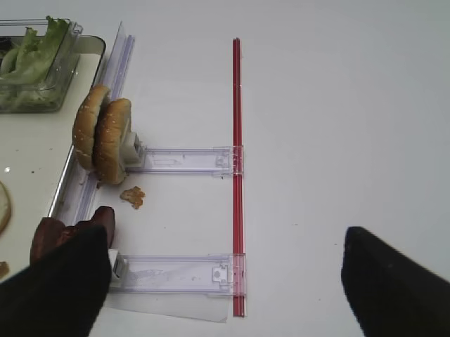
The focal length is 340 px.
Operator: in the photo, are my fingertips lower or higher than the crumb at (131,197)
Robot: lower
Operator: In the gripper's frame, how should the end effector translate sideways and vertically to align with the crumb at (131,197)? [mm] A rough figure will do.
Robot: left by 97 and down by 96
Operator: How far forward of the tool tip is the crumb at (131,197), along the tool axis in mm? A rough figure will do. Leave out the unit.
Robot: 219
